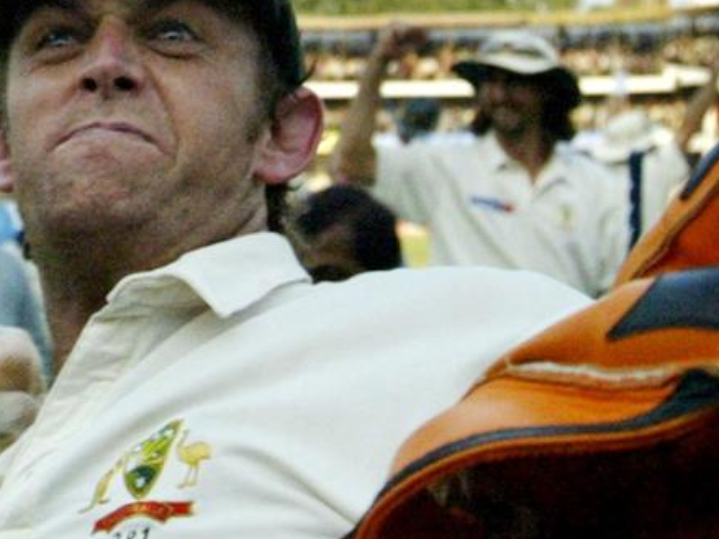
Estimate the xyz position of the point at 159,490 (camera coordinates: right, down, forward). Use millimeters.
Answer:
(-181, 200, 1755)

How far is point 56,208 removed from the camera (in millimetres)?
2257

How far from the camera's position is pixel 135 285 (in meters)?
2.06

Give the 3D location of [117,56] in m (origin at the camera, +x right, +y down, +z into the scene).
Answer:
(-0.29, -0.25, 2.31)

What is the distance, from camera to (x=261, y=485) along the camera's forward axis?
1.75m

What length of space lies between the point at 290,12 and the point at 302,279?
1.43ft

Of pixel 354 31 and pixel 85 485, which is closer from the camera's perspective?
pixel 85 485

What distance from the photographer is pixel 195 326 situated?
203 cm

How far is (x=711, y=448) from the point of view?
105 centimetres

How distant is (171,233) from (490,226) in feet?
13.3

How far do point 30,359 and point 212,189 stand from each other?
0.99 feet

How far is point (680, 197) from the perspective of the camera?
124cm

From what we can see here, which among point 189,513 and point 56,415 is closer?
point 189,513

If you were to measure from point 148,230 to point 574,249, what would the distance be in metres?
4.21

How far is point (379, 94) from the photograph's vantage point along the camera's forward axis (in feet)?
20.4

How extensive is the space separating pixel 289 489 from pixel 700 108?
6.31 meters

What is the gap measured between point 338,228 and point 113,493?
2.76 metres

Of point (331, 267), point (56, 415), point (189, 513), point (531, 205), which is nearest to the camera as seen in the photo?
point (189, 513)

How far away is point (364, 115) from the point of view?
20.1 feet

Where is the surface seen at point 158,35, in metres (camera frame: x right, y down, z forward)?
(-0.24, -0.28, 2.34)

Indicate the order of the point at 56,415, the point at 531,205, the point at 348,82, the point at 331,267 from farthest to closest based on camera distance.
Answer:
the point at 348,82 → the point at 531,205 → the point at 331,267 → the point at 56,415

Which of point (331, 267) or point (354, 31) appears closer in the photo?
point (331, 267)

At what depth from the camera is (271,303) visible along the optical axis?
207cm
